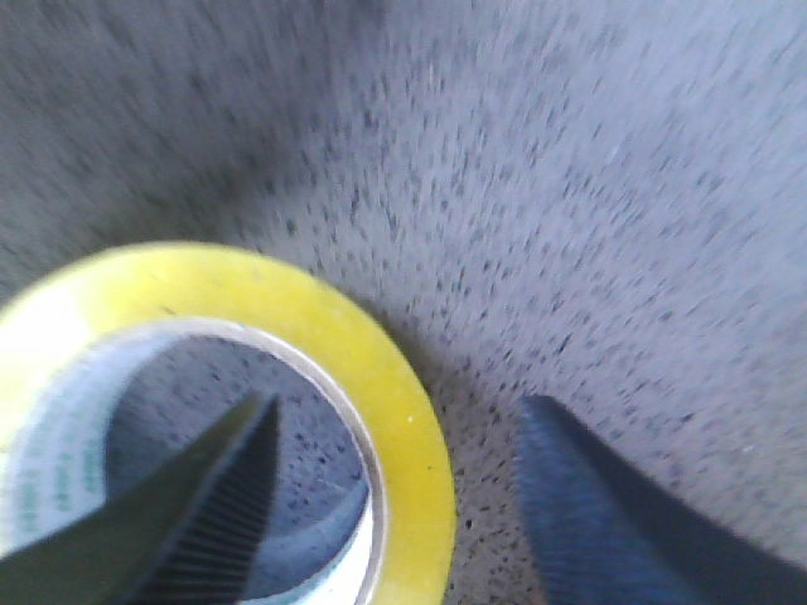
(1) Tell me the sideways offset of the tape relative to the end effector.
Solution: Left: 6.0 centimeters
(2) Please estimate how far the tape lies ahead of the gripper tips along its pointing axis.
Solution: 2.1 centimeters
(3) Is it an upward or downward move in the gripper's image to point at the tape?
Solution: Up
